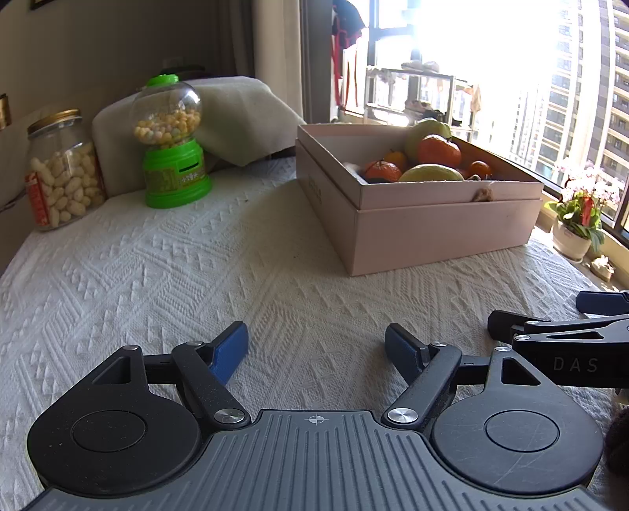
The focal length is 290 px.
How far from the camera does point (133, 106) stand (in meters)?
0.251

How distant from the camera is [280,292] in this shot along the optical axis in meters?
0.191

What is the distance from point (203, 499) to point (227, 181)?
0.360 meters

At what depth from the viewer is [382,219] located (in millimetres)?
183

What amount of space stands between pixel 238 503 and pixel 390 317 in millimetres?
150

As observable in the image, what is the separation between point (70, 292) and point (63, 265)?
53 mm

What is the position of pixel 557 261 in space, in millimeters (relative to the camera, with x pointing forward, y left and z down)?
(221, -245, 2)

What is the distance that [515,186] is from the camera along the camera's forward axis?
0.650 feet

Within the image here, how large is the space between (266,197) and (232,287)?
14.4 centimetres

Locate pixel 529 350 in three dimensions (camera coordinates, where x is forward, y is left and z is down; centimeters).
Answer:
(9.9, -9.5, 4.0)

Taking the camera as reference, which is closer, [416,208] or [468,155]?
[416,208]

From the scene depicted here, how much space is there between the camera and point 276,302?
18.4cm

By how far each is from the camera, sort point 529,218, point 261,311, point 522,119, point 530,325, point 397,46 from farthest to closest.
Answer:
1. point 397,46
2. point 522,119
3. point 529,218
4. point 261,311
5. point 530,325

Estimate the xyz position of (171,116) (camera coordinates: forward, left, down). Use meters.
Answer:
(0.261, 0.153, -0.153)

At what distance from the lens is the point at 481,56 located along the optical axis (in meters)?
1.552

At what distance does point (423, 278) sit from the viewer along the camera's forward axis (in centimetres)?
20.4

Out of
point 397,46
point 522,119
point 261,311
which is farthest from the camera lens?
point 397,46

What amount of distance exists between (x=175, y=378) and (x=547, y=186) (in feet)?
6.629

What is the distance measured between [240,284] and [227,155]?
21.4cm

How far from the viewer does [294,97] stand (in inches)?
20.72

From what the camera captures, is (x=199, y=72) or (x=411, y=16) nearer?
(x=199, y=72)

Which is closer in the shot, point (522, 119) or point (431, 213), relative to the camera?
point (431, 213)

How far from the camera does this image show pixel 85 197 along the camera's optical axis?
28.5 centimetres
